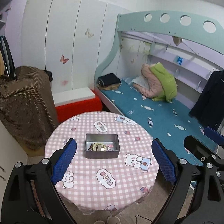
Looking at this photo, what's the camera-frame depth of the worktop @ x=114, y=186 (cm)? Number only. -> 33.9
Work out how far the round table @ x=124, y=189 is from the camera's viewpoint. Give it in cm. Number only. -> 32.9
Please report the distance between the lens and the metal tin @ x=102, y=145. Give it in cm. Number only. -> 48.4
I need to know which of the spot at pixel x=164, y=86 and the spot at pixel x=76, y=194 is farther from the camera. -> spot at pixel x=164, y=86
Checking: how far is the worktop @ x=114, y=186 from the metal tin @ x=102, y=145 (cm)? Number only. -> 20.1
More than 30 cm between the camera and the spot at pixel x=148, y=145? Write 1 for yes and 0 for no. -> 1
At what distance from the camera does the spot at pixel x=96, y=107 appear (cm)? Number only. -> 155.8
